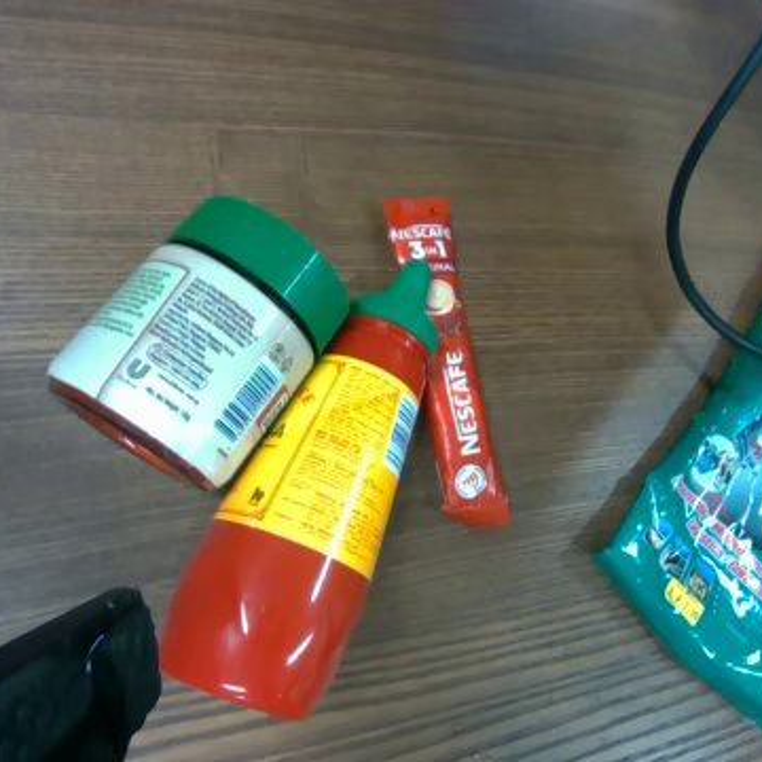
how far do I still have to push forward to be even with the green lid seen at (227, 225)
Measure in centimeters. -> About 15.3 centimeters, forward only.
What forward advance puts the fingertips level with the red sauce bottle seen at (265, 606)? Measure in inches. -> 3.4 inches from the fingertips.
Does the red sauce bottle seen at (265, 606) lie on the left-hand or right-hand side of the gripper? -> I'm going with left.
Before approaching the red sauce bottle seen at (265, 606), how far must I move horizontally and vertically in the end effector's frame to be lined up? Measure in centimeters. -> Go 6.7 centimeters left and 8.1 centimeters down.
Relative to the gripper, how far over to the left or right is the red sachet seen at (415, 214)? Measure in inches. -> 1.3 inches left.
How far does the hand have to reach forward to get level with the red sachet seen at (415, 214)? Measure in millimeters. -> 245 millimeters from the fingertips.
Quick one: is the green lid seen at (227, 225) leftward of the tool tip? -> Yes.
